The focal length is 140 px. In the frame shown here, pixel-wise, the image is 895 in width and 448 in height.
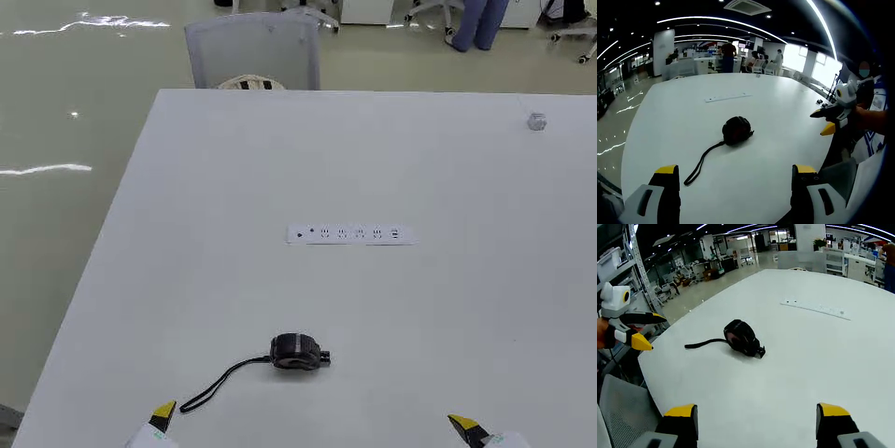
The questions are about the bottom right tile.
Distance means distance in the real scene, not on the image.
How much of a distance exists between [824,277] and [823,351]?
70.8 centimetres

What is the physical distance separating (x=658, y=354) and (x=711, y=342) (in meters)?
0.254

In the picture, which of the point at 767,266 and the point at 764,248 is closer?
the point at 767,266

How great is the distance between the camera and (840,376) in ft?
0.788

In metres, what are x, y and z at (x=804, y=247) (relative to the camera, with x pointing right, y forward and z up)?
(2.158, 4.061, 3.497)

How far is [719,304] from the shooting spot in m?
0.671

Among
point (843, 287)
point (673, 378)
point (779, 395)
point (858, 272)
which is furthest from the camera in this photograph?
point (858, 272)

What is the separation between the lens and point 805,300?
0.531m

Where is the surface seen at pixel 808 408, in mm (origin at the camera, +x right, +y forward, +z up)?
(117, 212, -140)

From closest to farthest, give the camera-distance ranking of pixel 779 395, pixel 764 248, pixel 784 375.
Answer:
1. pixel 779 395
2. pixel 784 375
3. pixel 764 248

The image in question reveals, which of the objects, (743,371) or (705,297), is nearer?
(743,371)

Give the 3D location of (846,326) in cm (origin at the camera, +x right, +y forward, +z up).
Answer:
(32.9, 35.6, 3.6)

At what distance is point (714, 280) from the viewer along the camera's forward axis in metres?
4.319

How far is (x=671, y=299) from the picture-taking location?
4.068 m

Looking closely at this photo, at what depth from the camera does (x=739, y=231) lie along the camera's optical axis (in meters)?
4.919

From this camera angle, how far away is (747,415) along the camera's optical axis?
0.766 feet

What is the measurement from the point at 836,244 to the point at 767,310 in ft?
19.267

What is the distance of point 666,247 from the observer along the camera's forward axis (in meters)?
4.322

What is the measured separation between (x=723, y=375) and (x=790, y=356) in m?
0.174

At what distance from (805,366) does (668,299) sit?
4944 mm

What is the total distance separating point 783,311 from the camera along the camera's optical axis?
0.492m

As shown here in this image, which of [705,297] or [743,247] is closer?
[705,297]

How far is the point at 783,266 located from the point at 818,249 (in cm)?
271.6
